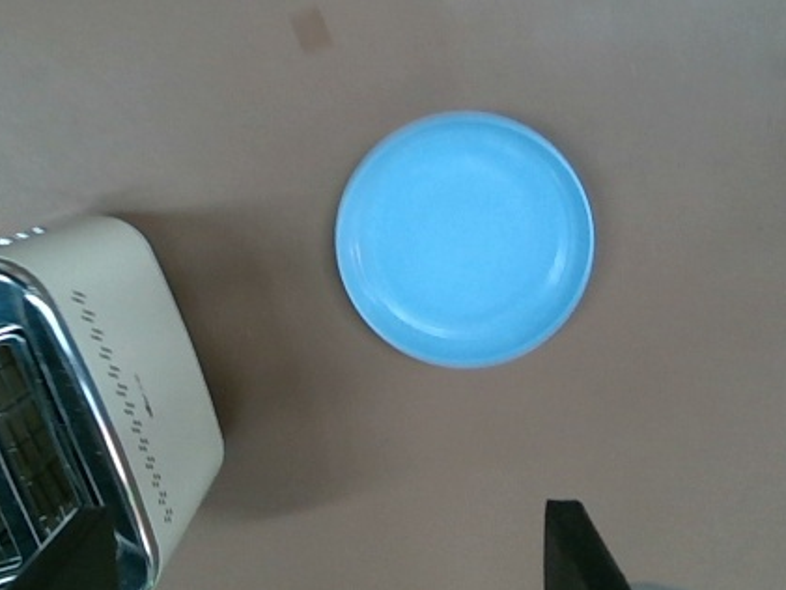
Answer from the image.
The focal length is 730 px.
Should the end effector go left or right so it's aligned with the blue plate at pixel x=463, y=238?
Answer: right
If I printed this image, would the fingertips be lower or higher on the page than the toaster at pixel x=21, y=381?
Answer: Lower.
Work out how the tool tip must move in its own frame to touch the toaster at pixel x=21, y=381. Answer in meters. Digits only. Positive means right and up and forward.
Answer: -0.216, -0.049, 0.284
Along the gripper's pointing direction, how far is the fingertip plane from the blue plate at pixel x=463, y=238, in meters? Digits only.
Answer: 0.413
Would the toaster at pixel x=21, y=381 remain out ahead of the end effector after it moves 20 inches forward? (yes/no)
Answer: No.
